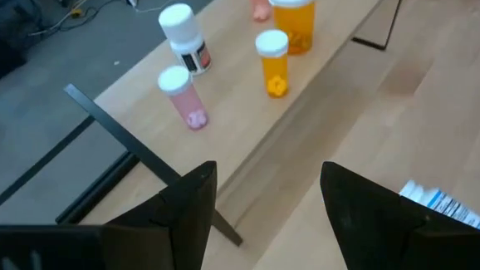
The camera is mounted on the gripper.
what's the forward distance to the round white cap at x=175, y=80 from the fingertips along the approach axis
Looks like 12.6 cm.

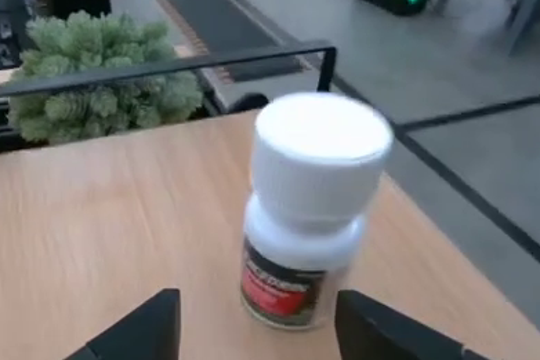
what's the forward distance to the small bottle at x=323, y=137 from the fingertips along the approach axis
Looks like 0.7 cm.

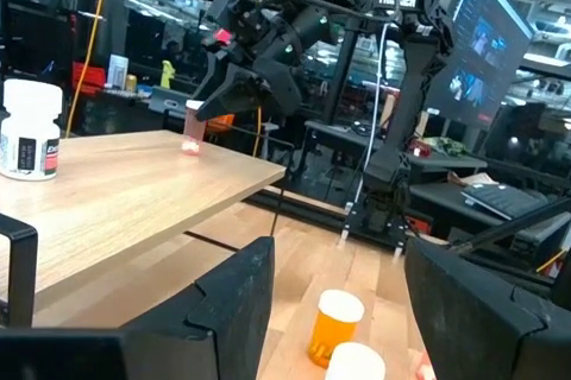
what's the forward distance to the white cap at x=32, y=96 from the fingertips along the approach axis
Looks like 17.1 cm.

